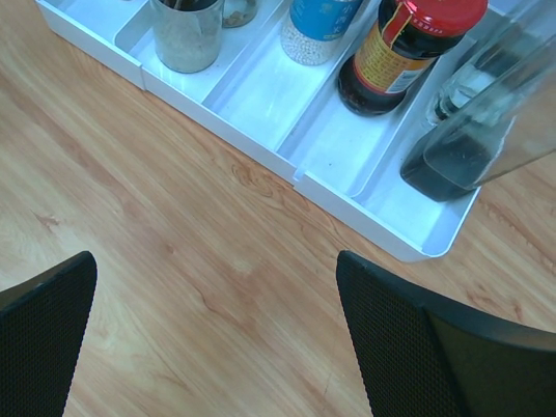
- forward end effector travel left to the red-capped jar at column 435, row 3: 0.21 m
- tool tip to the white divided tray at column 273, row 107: 0.28 m
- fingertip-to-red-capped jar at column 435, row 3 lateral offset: right 0.15 m
